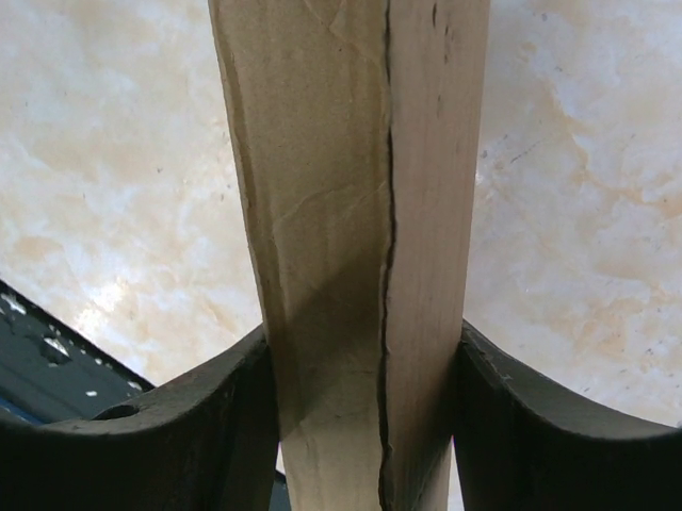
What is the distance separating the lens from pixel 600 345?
247 mm

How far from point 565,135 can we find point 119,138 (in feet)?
0.671

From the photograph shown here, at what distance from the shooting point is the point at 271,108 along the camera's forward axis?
86 mm

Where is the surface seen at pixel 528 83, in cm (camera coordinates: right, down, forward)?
(8.2, -7.6, 19.6)

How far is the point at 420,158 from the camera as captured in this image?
0.092m

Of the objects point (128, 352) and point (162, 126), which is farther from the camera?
point (128, 352)

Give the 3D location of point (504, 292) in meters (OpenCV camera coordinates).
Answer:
(0.087, 0.020, 0.238)

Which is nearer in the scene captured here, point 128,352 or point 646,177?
point 646,177

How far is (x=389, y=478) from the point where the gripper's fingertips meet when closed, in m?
0.050

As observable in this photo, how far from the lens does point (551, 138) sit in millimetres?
205

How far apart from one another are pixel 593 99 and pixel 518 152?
0.128 ft

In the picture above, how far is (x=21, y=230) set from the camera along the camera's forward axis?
9.51 inches

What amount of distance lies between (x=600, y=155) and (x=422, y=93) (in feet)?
0.523

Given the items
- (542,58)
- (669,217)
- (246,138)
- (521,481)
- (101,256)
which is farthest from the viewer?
(101,256)

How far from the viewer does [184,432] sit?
0.216ft

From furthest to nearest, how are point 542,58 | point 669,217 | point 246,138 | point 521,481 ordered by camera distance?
point 669,217
point 542,58
point 246,138
point 521,481

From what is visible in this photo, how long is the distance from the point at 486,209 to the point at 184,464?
0.616 feet

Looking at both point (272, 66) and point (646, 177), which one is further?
point (646, 177)

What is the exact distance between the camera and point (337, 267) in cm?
9.5

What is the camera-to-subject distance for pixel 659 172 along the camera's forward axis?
20.7cm

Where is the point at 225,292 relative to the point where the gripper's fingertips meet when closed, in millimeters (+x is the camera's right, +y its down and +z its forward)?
(-69, -2, 100)

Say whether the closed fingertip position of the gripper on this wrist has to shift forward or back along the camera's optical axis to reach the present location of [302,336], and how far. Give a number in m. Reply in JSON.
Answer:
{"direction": "back", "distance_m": 0.044}

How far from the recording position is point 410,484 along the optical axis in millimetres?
118

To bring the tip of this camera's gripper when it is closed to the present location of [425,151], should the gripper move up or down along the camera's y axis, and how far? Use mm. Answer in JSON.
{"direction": "up", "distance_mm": 43}

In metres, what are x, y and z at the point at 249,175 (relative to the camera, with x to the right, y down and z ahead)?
(-0.018, -0.016, 0.093)

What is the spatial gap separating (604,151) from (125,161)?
224 mm

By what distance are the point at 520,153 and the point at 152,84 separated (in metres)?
0.168
